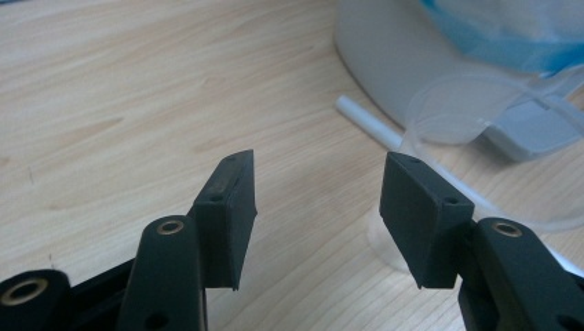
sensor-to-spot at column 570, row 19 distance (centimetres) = 13.0
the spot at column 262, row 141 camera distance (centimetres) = 21.7
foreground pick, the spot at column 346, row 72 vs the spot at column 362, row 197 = spot at column 362, row 197
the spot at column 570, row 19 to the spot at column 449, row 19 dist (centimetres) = 4.7
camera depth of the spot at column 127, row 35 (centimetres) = 27.4
